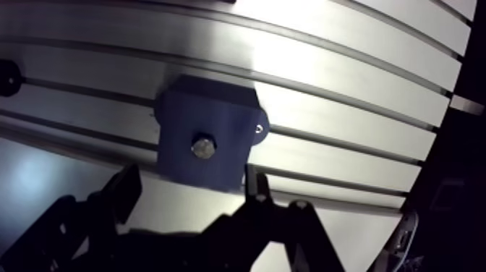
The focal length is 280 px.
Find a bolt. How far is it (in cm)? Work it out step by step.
Pixel: (203, 148)
Edge pixels: (196, 156), (211, 140)
Apparent size = √((211 - 196)² + (156 - 140)²) = 22 px
True size ≈ 1.7 cm
Depth = focal length × true size / apparent size = 280 × 1.7 / 22 = 21.6 cm
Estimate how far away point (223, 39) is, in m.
0.25
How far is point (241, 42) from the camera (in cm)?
25.2
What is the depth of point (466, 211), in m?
1.66
